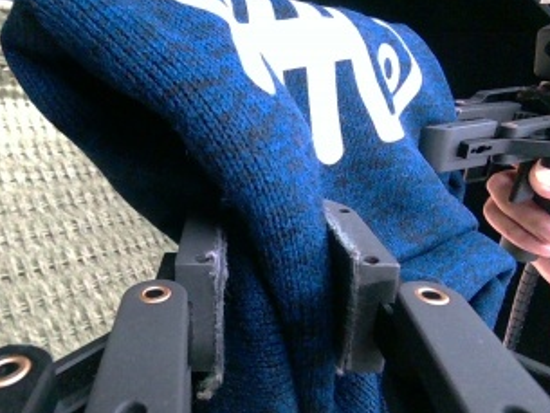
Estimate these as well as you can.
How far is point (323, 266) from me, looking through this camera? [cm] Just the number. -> 8.7
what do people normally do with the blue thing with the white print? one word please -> wear
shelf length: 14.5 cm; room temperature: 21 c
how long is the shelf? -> the shelf is 14.5 cm long.
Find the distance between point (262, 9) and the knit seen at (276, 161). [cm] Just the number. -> 6.9
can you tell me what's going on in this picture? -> a gripper's two dark jaws are pinching a blue knitted garment with white print on it, while a hand holds another gripper on the right.
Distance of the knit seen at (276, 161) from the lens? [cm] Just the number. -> 8.2
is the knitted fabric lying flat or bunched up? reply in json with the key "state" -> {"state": "bunched up"}
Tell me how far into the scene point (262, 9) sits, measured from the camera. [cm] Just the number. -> 12.5
